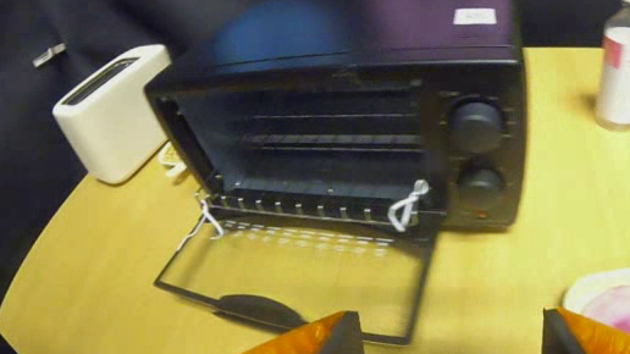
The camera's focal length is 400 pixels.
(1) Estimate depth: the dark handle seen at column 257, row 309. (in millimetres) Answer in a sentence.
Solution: From where the picture was taken, the dark handle seen at column 257, row 309 is about 341 millimetres away.
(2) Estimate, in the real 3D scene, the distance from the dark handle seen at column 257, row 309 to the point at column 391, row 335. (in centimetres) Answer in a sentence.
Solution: distance from the dark handle seen at column 257, row 309 to the point at column 391, row 335 is roughly 12.1 centimetres
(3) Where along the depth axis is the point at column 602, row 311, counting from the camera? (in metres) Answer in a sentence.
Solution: The distance between the lens and the point at column 602, row 311 is 0.233 metres.
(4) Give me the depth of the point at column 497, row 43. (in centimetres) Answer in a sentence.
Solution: The range from the camera to the point at column 497, row 43 is 23.0 centimetres.
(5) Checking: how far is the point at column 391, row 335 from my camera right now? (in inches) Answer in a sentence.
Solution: The point at column 391, row 335 is at a depth of 11.6 inches.
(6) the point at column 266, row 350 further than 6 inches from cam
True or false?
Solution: false
